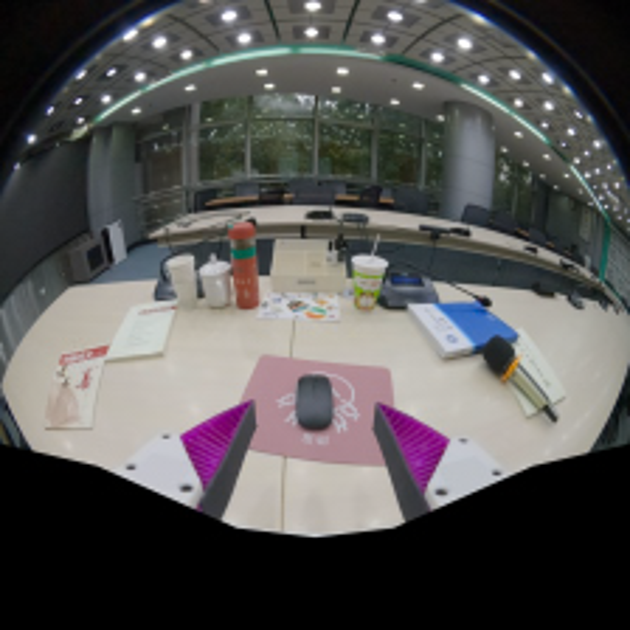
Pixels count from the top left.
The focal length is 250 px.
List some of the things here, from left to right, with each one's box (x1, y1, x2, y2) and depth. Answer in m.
white notebook: [107, 301, 177, 360]; 0.539 m
white paper cup: [166, 253, 197, 309]; 0.576 m
white ceramic mug: [200, 253, 231, 307]; 0.586 m
red water bottle: [228, 222, 259, 309]; 0.551 m
pink mouse pad: [242, 354, 394, 467]; 0.334 m
colorful sticker sheet: [259, 292, 340, 321]; 0.668 m
beige wooden box: [270, 239, 346, 292]; 0.741 m
black computer mouse: [295, 374, 335, 430]; 0.384 m
white paper cup: [352, 256, 388, 312]; 0.575 m
blue and white book: [408, 301, 518, 357]; 0.537 m
black microphone: [419, 225, 470, 239]; 1.643 m
black microphone: [484, 335, 557, 422]; 0.411 m

